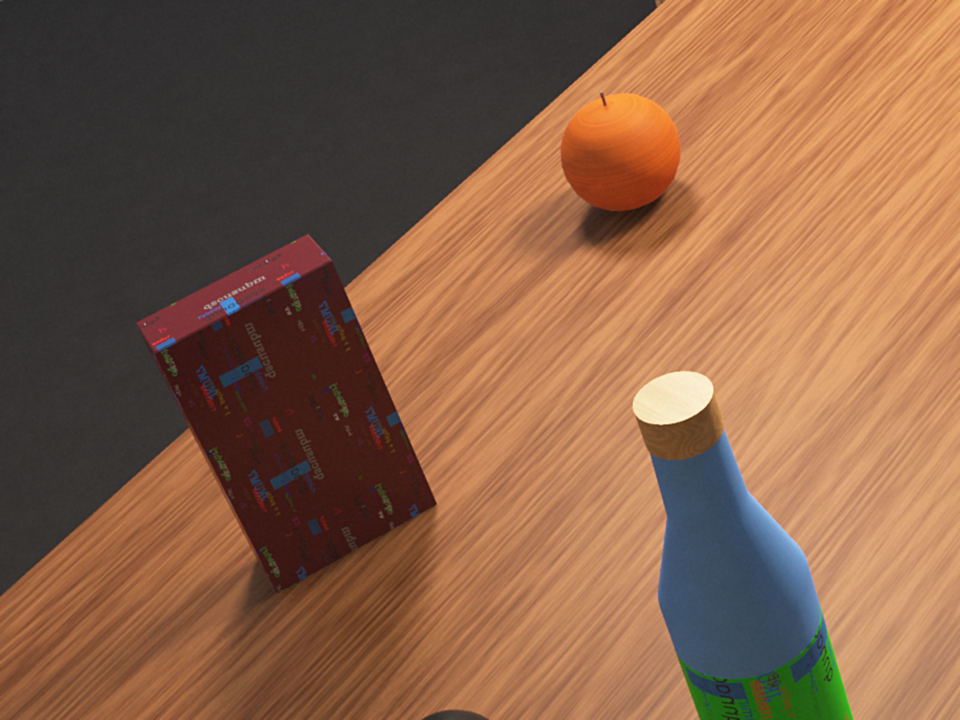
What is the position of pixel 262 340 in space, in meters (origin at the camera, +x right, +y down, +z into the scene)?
(-0.112, -0.010, 0.965)

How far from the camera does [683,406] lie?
0.670 meters

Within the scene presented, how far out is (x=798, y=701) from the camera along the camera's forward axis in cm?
72.7

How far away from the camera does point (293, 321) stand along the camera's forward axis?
96.7 centimetres

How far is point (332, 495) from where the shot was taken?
1.023m

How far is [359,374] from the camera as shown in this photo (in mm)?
997

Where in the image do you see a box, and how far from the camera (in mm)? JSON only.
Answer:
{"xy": [290, 410], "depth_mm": 989}

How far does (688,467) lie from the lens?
677 mm

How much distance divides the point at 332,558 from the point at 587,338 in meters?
0.217

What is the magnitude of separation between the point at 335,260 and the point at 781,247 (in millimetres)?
1871

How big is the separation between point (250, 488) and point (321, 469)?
0.040 m

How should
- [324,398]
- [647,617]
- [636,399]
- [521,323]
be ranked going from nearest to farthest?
[636,399] < [647,617] < [324,398] < [521,323]

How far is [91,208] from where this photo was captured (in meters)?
3.414

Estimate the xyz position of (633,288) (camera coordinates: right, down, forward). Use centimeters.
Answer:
(9.6, -4.5, 116.9)

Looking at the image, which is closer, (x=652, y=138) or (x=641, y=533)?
(x=641, y=533)

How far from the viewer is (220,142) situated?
3.468m

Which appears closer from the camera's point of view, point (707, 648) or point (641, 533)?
point (707, 648)

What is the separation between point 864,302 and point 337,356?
1.031 feet
